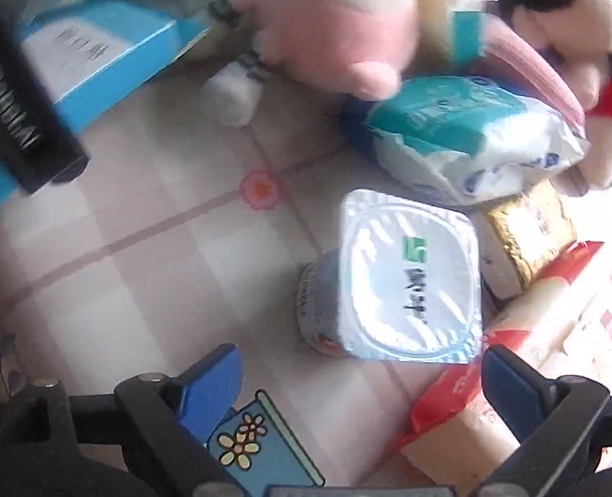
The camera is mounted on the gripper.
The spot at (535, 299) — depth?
25.6 cm
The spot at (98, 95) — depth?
20.2 cm
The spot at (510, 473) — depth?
6.6 cm
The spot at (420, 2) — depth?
25.4 cm
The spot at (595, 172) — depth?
33.9 cm
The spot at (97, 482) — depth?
6.4 cm
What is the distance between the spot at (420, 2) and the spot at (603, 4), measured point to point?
18.5 cm
